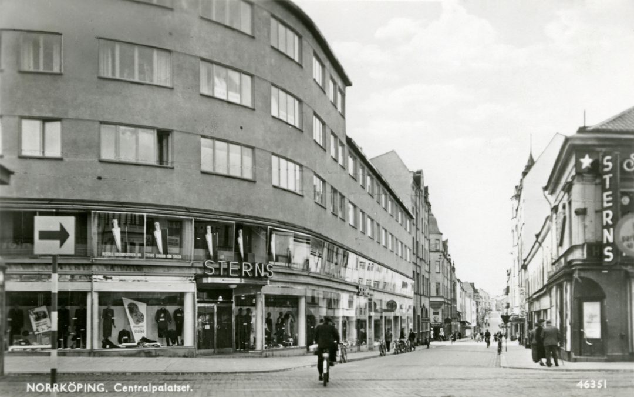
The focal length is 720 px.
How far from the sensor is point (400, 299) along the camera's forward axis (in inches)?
2650

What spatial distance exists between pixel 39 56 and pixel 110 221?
19.9 feet

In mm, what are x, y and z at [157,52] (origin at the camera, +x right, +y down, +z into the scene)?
(-5914, -5403, 26734)

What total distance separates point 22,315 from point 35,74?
799 cm

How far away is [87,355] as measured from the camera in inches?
978

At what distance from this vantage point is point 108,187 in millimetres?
25438

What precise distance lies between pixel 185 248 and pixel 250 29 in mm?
9677

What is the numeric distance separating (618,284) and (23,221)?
2141 cm

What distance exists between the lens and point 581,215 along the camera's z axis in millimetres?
27891

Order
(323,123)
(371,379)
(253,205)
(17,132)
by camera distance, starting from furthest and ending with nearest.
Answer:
(323,123), (253,205), (17,132), (371,379)

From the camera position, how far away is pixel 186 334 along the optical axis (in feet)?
89.8

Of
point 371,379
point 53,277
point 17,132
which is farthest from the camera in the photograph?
point 17,132

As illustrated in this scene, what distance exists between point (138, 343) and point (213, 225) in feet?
17.4

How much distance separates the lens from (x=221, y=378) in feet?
64.2

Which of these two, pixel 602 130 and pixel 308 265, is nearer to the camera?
pixel 602 130

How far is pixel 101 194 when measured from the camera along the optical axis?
25266 mm

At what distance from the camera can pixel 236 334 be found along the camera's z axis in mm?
29922

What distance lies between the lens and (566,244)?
30.5 m

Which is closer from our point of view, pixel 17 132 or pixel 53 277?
pixel 53 277

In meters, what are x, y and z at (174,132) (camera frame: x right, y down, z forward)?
(-5.38, -2.51, 27.22)

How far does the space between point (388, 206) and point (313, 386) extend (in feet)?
154

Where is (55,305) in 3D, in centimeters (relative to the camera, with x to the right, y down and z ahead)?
(-450, 184, 1239)

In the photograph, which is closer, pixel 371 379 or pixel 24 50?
pixel 371 379
